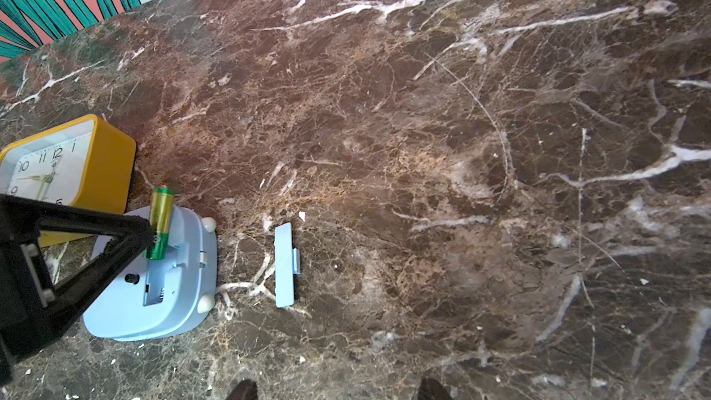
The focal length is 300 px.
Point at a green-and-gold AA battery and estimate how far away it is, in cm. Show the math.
Position in the image: (162, 196)
Endpoints: (155, 259), (163, 188)
Size in pixels = √((163 - 155)² + (259 - 188)²) = 71 px
Real size ≈ 4.6 cm
Distance = focal length × real size / size in pixels = 300 × 4.6 / 71 = 19.4 cm
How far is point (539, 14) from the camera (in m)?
0.227
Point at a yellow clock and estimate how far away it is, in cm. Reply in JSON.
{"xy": [70, 165], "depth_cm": 30.0}
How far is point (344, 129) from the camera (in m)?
0.248
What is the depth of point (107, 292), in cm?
21.8
